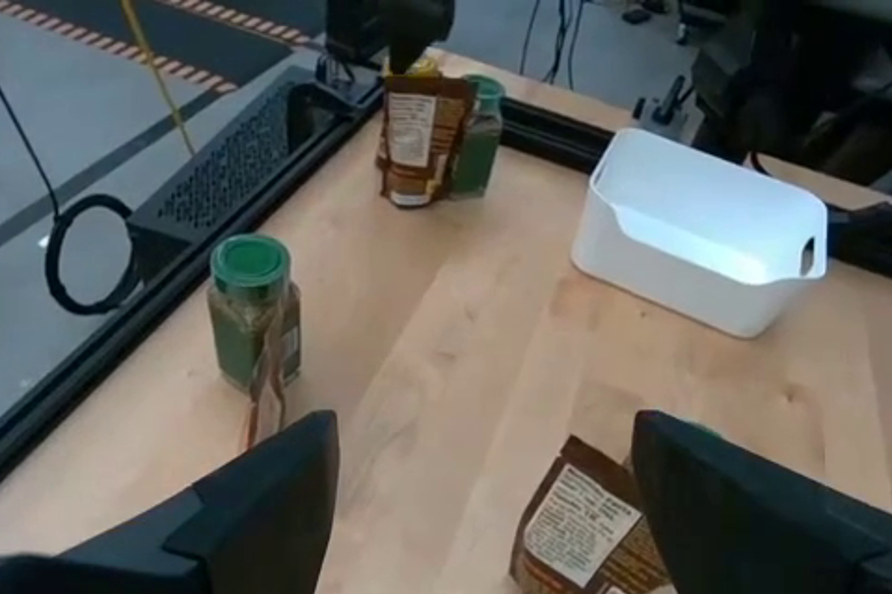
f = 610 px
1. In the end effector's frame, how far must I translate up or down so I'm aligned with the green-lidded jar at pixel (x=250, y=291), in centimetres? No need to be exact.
The up/down move of the end effector in its own frame that lines it up with the green-lidded jar at pixel (x=250, y=291) is 3 centimetres down.
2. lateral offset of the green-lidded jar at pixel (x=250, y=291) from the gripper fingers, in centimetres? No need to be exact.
11 centimetres to the left to line up with the green-lidded jar at pixel (x=250, y=291).
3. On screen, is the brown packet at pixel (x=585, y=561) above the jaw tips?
No.
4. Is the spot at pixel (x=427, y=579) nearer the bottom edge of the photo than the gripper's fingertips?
Yes.
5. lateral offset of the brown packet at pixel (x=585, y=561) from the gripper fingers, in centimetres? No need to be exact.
7 centimetres to the right to line up with the brown packet at pixel (x=585, y=561).
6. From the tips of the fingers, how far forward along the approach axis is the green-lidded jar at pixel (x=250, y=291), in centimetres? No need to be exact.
About 23 centimetres, forward only.
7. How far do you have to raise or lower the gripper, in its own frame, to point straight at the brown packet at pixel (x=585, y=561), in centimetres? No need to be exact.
The up/down move of the end effector in its own frame that lines it up with the brown packet at pixel (x=585, y=561) is 15 centimetres down.
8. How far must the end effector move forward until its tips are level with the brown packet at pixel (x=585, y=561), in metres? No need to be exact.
0.15 metres.
